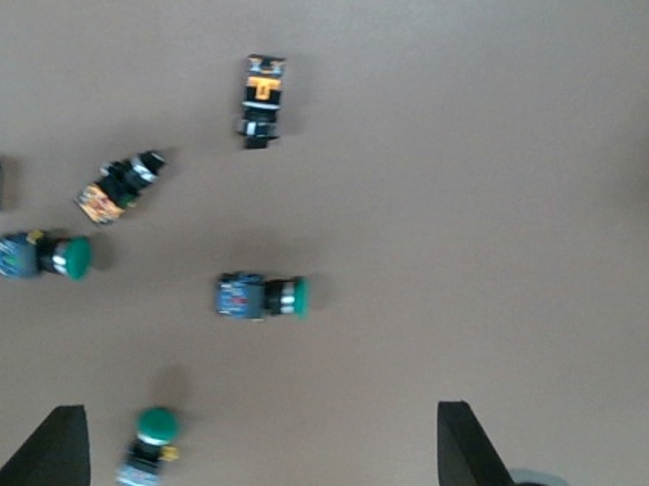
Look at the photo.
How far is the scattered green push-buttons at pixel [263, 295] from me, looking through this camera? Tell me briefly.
Roughly 53.0cm.
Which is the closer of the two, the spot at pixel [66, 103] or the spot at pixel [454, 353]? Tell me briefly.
The spot at pixel [66, 103], I think.
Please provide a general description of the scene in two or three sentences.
Several small electronic components, some with green round caps and others black with orange or tan parts, lie scattered on a plain greyish-beige surface. Two dark gripper fingers are visible at the bottom edge of the photo. Much of the right side of the surface is empty.
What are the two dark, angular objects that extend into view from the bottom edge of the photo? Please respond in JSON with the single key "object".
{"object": "gripper fingers"}
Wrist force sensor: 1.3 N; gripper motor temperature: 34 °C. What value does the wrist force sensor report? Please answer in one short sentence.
The wrist force sensor reports 1.3 N.
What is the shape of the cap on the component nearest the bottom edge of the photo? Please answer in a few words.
Round, like a disc.
